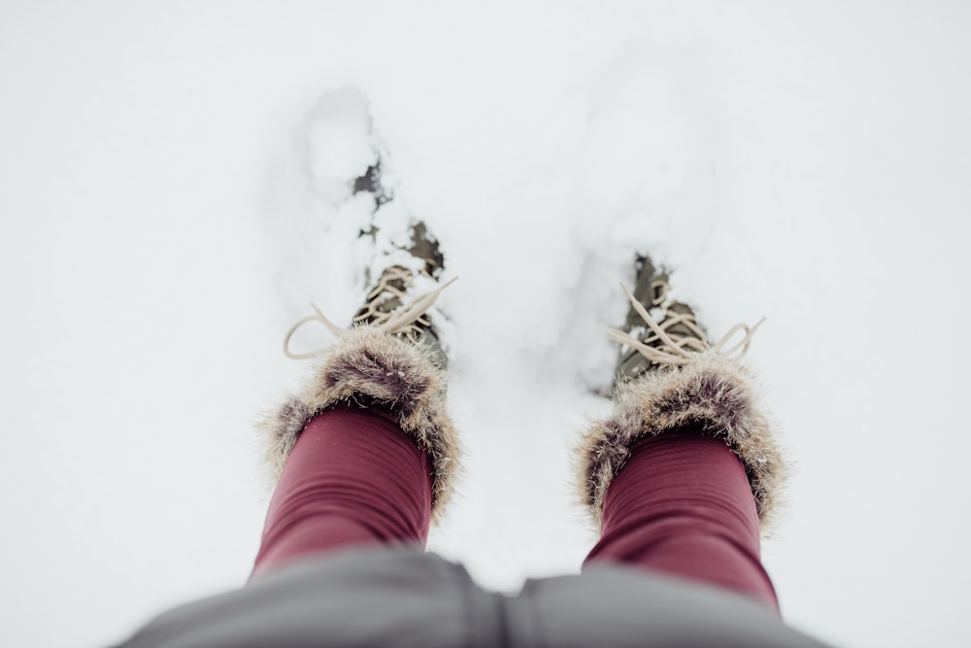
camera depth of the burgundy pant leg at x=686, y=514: 0.443 meters
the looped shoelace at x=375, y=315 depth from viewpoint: 0.622 meters
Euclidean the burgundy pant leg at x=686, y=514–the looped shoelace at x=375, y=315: 0.316 meters
